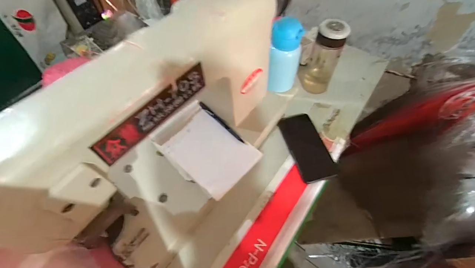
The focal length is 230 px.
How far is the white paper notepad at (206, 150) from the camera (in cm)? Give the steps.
Opposite edges: (169, 120), (240, 180)
Actual span ≈ 18.7 cm
Span in pixels = √((240 - 169)² + (180 - 120)²) = 93 px
Distance from the camera = focal length × actual span / span in pixels = 230 × 18.7 / 93 = 46.2 cm
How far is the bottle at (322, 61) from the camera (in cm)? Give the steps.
Opposite edges: (339, 19), (308, 92)
Actual span ≈ 19.7 cm
Span in pixels = √((339 - 308)² + (92 - 19)²) = 79 px
Distance from the camera = focal length × actual span / span in pixels = 230 × 19.7 / 79 = 57.4 cm
